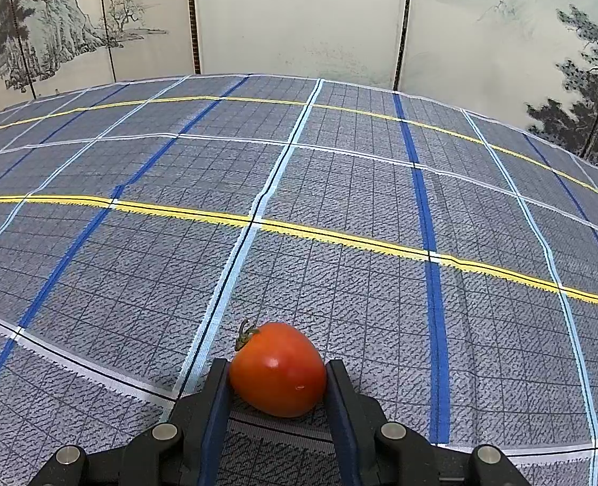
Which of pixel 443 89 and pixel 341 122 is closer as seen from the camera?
pixel 341 122

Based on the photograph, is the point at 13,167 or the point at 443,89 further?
the point at 443,89

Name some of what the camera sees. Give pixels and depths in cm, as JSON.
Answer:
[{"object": "red tomato", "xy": [279, 370], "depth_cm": 9.7}]

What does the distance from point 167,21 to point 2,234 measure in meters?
0.81

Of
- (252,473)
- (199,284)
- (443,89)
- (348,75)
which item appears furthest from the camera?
(348,75)

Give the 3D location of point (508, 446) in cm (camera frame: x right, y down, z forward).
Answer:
(9.3, 8.2, 9.9)

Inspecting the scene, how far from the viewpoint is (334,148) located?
0.872ft

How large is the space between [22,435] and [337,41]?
2.698 feet

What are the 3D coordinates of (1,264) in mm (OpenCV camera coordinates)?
(-203, 6, 156)

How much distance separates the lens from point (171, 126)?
29.7cm

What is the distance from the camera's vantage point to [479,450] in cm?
6.1

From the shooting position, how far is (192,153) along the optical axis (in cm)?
25.2

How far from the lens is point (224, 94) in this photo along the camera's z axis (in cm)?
36.9

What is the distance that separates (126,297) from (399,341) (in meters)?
0.13

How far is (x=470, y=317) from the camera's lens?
14.9 cm

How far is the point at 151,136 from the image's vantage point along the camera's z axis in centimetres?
28.0

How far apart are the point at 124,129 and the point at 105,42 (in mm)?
962

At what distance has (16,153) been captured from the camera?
28.8 centimetres
